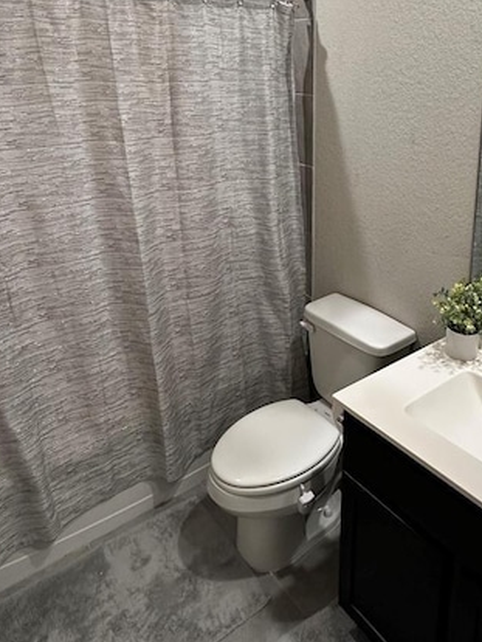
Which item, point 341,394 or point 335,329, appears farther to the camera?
point 335,329

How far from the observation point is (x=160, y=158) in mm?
1687

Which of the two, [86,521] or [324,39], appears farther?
[86,521]

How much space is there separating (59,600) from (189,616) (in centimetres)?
42

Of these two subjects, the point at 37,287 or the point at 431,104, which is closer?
the point at 431,104

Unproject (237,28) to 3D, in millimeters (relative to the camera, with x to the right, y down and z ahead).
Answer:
(-18, -996, 1623)

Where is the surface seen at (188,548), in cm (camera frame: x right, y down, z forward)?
(-16, 73, 209)

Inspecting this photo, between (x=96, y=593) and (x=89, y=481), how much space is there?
319mm

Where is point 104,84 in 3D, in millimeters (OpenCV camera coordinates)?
(-413, -718, 1516)

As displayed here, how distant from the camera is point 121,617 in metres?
1.91

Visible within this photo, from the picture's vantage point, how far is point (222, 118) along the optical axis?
5.69ft

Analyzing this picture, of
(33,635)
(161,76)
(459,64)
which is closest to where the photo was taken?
(459,64)

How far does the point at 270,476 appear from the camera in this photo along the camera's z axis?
169cm

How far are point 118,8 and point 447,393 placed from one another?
1.43 meters

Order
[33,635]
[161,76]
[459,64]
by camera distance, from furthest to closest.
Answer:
[33,635] → [161,76] → [459,64]

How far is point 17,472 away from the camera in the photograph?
1866mm

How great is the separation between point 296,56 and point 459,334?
3.70 feet

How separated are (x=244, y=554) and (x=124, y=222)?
1155mm

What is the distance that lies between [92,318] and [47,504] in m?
0.60

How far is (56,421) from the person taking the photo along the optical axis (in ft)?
6.14

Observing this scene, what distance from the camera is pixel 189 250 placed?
6.17 feet

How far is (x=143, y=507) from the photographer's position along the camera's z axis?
2.22m

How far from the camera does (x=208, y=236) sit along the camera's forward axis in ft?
6.22
